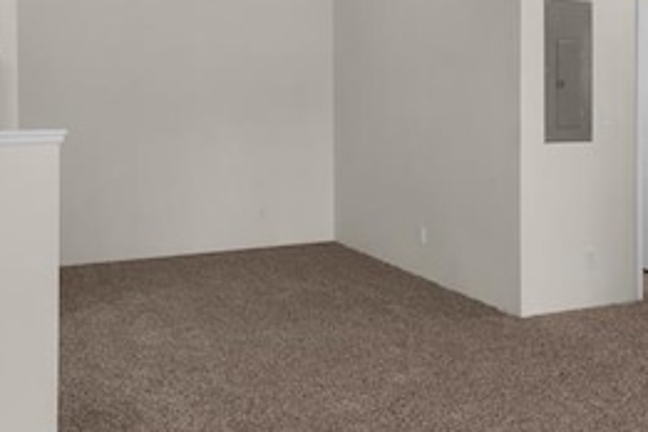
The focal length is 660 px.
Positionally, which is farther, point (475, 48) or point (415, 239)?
point (415, 239)

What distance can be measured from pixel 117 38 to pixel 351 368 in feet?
12.1

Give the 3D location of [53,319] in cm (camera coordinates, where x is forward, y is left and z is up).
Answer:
(271, 105, -38)

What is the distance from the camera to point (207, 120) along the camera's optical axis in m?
6.14

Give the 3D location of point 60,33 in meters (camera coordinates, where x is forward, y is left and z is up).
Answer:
(5.45, 2.20, 1.55)

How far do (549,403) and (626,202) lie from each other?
6.60 feet

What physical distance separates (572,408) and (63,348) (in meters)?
2.66

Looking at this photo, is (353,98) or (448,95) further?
(353,98)

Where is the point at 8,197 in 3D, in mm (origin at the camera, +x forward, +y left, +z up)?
(2463, 1143, 86)

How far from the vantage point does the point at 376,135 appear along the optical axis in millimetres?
5863

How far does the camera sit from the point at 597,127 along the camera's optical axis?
4.33 meters

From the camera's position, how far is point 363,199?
6.16 metres

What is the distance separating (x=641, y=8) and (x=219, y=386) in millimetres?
3812

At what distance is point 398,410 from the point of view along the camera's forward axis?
9.98 feet

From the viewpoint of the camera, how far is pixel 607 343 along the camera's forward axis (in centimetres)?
380

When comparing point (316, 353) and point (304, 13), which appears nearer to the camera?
point (316, 353)

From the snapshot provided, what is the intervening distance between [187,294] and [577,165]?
286 cm

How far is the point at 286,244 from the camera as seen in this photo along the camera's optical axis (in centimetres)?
659

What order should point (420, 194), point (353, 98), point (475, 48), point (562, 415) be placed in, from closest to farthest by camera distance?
point (562, 415)
point (475, 48)
point (420, 194)
point (353, 98)

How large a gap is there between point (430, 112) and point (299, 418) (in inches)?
110

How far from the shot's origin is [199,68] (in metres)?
6.03

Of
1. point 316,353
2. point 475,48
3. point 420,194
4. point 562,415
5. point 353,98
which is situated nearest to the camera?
point 562,415

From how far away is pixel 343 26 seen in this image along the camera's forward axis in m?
6.27
